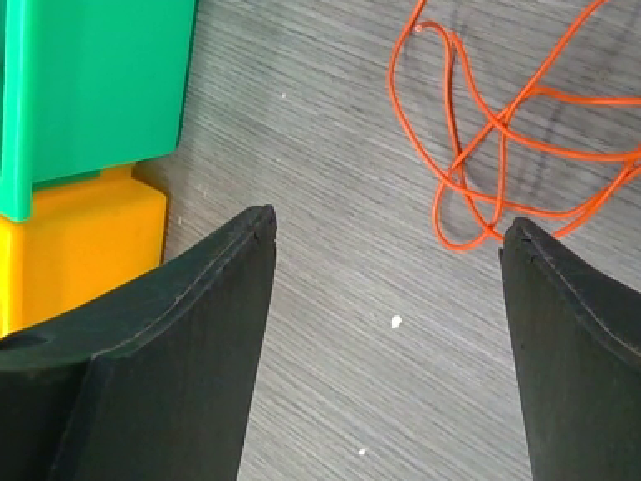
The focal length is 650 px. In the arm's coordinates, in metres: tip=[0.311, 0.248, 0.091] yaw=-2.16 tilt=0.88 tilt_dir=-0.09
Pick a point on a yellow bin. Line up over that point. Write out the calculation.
Yellow bin: pixel (90, 238)
Spot straight below the gripper: (502, 181)
Error right in the image ≈ -0.151 m
Error up in the image ≈ -0.030 m
Image right, in the arm's axes = (cos(yaw), sin(yaw)) = (cos(-2.16), sin(-2.16)) = (-0.556, -0.831)
Image up, in the arm's axes = (-sin(yaw), cos(yaw)) = (0.831, -0.556)
Move = error right × image right + error up × image up = -0.151 × (-0.556, -0.831) + (-0.030) × (0.831, -0.556) = (0.059, 0.142) m
New position = tip + move = (0.311, 0.248) + (0.059, 0.142) = (0.370, 0.390) m
Distance to move = √(0.059² + 0.142²) = 0.154 m
Already lined up (within 0.02 m)? 0.154 ≥ 0.02, so no
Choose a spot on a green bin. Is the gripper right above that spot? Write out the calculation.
Green bin: pixel (32, 67)
Spot straight below the gripper: (502, 181)
Error right in the image ≈ -0.126 m
Error up in the image ≈ 0.036 m
Image right, in the arm's axes = (cos(yaw), sin(yaw)) = (cos(-2.16), sin(-2.16)) = (-0.556, -0.831)
Image up, in the arm's axes = (-sin(yaw), cos(yaw)) = (0.831, -0.556)
Move = error right × image right + error up × image up = -0.126 × (-0.556, -0.831) + 0.036 × (0.831, -0.556) = (0.100, 0.085) m
New position = tip + move = (0.311, 0.248) + (0.100, 0.085) = (0.411, 0.333) m
Distance to move = √(0.100² + 0.085²) = 0.131 m
Lined up (within 0.02 m)? 0.131 ≥ 0.02, so no
